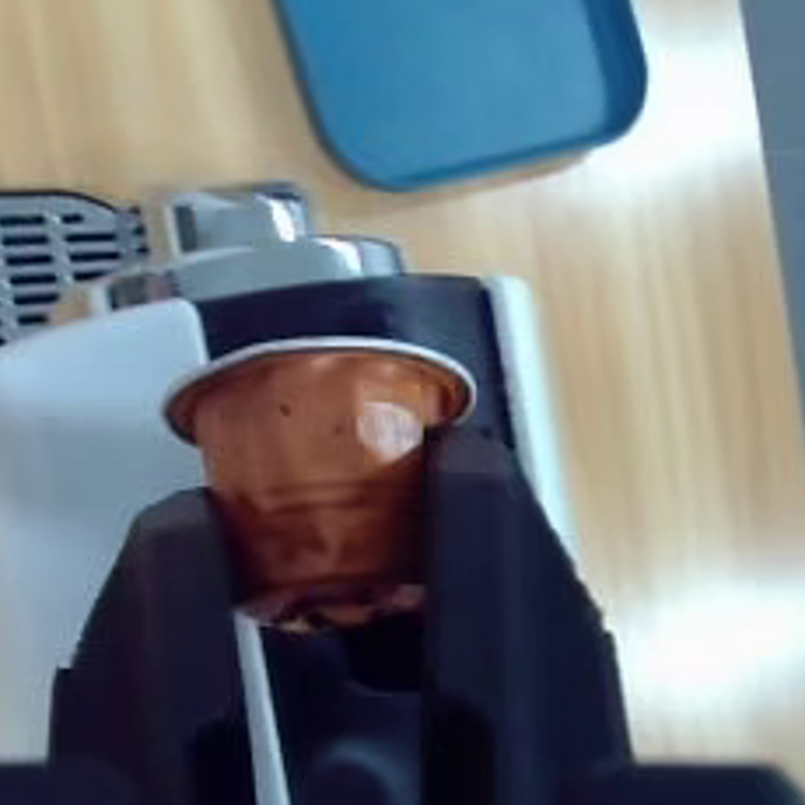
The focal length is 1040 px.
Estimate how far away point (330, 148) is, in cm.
39.2
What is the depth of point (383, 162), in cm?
40.4
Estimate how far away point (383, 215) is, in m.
0.406
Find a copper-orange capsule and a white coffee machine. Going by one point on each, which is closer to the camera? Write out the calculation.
Copper-orange capsule: at (316, 446), depth ~ 10.7 cm
White coffee machine: at (8, 547), depth ~ 15.1 cm
Compare the depths: 10.7 < 15.1
Closer: copper-orange capsule
